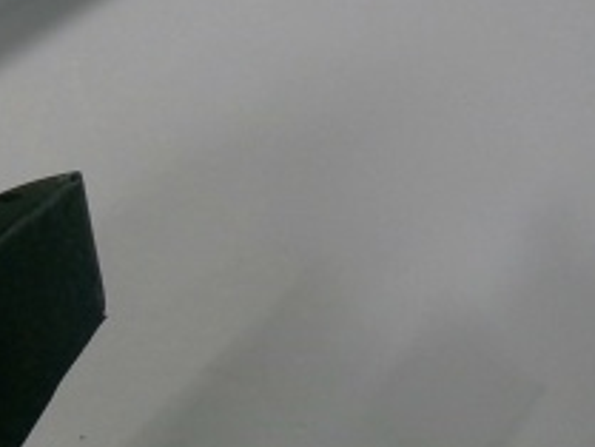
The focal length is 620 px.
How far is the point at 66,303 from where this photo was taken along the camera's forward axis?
0.088 meters

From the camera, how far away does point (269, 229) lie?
145 mm

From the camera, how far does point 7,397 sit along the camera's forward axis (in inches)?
2.96

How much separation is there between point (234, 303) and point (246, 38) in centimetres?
8.0

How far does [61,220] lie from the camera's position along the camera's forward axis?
0.286 ft

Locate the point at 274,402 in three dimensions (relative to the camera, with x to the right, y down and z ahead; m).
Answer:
(-0.004, 0.036, 0.125)

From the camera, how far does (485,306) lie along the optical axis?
130 mm

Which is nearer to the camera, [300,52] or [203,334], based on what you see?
[203,334]

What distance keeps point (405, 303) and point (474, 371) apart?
20 mm

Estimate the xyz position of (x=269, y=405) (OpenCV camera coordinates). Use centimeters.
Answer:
(-0.5, 3.7, 12.5)

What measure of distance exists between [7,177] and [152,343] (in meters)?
0.062

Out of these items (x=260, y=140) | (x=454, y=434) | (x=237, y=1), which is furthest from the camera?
(x=237, y=1)

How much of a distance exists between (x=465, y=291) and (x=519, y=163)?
0.037 meters

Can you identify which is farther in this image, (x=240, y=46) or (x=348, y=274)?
(x=240, y=46)

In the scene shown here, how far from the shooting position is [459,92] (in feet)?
0.519

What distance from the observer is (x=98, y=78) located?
0.174 metres

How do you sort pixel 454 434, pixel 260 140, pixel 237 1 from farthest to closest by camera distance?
1. pixel 237 1
2. pixel 260 140
3. pixel 454 434

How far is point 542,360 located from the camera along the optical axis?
0.123 meters

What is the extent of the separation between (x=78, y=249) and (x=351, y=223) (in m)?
0.068

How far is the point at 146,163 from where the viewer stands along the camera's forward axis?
0.158 m

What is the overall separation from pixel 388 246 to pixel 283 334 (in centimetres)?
3.1

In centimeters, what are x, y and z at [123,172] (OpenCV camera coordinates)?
(-4.3, -1.3, 15.7)
